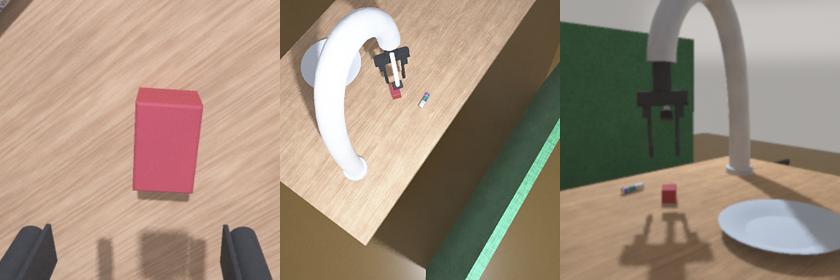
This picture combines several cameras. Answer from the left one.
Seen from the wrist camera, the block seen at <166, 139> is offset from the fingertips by 0.9 cm to the right.
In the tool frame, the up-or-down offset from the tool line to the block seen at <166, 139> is 0.3 cm up.
